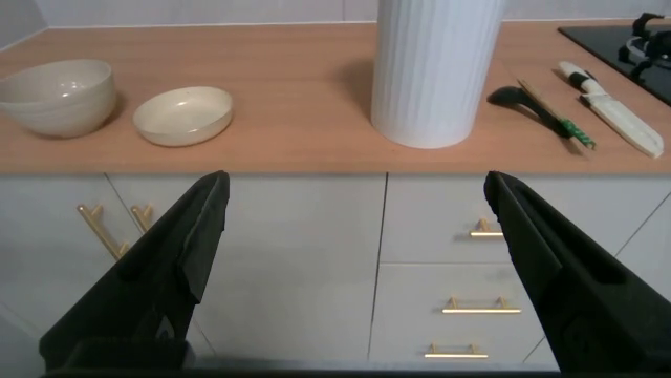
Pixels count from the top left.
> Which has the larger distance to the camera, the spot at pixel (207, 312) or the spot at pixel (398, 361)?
the spot at pixel (398, 361)
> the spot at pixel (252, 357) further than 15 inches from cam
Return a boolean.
true
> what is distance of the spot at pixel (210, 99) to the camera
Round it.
21 inches
